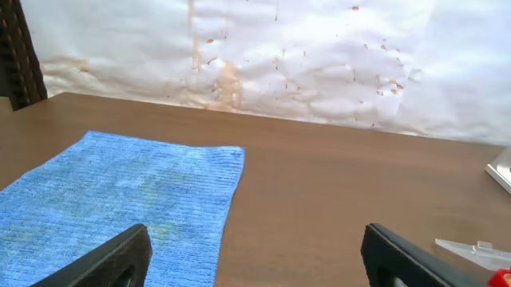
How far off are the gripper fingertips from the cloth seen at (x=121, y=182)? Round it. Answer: 0.33 m in a straight line.
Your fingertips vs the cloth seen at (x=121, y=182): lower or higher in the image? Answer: The fingertips are lower in the image.
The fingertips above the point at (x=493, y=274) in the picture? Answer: Yes.
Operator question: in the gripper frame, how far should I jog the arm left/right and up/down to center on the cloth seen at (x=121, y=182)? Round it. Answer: It's 0.20 m to the left and 0.14 m down.
